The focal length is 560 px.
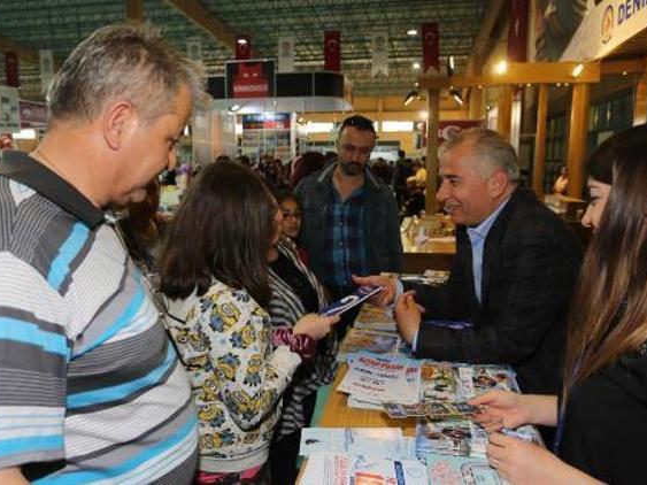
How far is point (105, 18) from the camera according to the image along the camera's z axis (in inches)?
630

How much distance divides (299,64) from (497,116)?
11.7 meters

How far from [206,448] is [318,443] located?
443mm

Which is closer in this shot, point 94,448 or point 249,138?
point 94,448

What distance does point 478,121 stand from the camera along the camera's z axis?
11589 mm

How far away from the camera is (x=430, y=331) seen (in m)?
1.84

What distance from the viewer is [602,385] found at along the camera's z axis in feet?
3.39

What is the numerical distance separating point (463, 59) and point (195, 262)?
22.3 m

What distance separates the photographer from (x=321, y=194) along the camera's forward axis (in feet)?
11.8

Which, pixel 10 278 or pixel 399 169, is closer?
pixel 10 278

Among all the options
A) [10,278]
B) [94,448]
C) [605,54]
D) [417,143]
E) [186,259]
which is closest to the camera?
[10,278]

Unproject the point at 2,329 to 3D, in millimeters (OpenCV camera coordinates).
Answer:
(-405, 110, 703)

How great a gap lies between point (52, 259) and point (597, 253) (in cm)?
99

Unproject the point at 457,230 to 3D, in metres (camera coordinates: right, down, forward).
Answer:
(0.55, -0.05, 2.27)

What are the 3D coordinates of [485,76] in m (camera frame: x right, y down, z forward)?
(1.97, -2.02, 6.76)

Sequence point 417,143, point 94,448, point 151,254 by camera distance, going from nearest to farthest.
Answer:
point 94,448 → point 151,254 → point 417,143

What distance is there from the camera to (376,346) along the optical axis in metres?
2.09

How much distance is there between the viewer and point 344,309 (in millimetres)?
1813

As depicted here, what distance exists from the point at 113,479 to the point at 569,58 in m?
7.33

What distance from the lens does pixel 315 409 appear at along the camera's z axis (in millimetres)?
2135

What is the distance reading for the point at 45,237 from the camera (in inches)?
31.0

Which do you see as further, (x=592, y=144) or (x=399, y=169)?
(x=399, y=169)

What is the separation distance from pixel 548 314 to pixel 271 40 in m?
18.3
